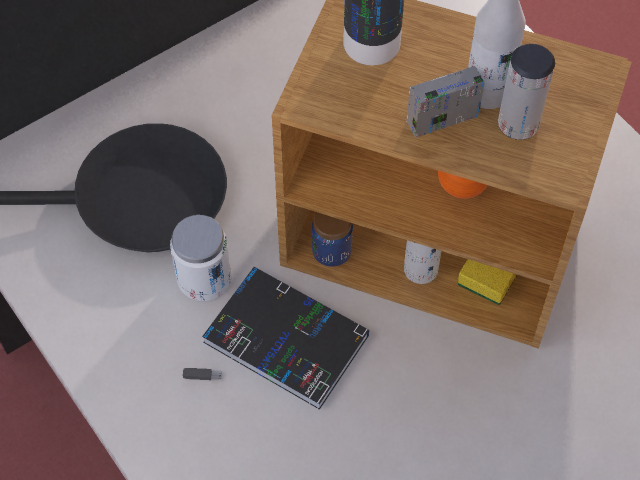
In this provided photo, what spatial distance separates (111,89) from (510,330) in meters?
0.79

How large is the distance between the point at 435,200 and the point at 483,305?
0.22m

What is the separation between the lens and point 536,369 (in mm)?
1884

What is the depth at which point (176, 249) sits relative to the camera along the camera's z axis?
6.031ft

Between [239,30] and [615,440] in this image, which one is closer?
[615,440]

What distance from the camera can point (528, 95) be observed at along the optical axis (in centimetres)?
152.6

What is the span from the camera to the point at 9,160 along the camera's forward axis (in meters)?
2.07

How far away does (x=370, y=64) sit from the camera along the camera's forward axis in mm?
1670

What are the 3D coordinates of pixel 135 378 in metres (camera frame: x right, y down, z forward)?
(-0.273, 0.205, 1.876)

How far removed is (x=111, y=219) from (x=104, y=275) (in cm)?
9.9

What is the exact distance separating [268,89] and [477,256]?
57.4 cm

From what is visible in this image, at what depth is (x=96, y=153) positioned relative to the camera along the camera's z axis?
6.670 feet

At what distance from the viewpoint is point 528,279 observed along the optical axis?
1947mm

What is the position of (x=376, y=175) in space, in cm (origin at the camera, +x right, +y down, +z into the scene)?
(8.1, -9.2, 181.4)

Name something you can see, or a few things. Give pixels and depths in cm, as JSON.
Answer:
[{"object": "can", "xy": [526, 91], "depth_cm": 152.0}, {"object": "book", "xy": [286, 337], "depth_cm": 188.7}]

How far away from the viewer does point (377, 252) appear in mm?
1971

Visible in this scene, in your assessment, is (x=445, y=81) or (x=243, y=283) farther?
(x=243, y=283)

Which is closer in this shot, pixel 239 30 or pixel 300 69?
pixel 300 69
